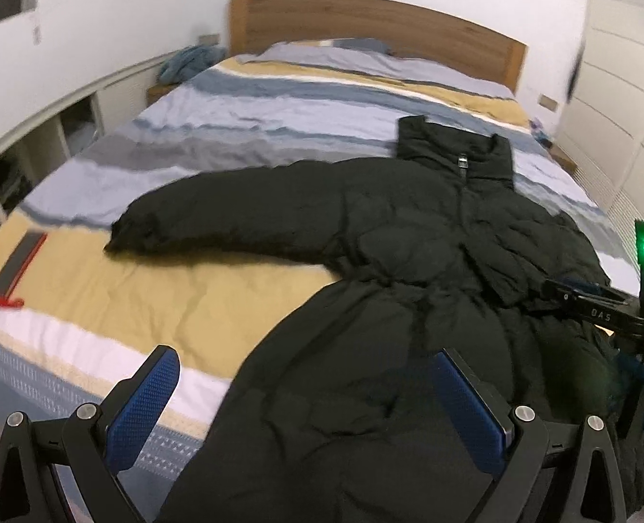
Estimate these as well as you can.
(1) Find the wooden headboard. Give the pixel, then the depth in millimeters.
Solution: (x=372, y=25), 1301 mm
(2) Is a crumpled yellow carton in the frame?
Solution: no
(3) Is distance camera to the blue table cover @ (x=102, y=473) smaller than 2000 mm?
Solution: No blue table cover in view, so I can't say.
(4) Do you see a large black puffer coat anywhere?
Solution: yes
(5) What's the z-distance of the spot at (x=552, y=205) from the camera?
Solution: 604 mm
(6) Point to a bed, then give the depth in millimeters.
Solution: (x=184, y=299), 332 mm
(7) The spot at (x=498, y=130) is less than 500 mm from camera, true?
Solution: no
